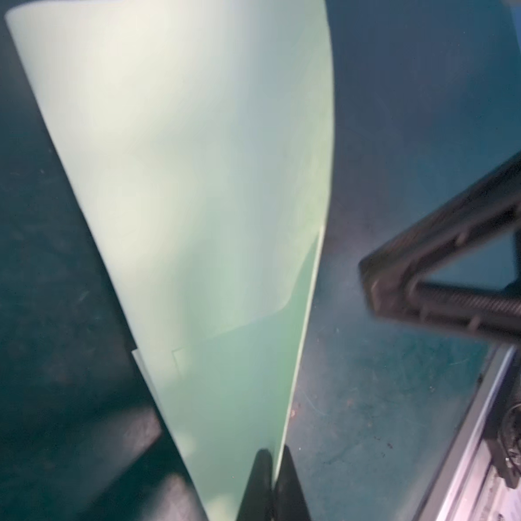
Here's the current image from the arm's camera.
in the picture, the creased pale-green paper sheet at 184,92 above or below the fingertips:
above
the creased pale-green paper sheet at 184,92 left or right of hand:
left
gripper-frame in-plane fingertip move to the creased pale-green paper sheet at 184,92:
left by 3 cm / up by 10 cm
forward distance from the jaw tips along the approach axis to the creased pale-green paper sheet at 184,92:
6 cm
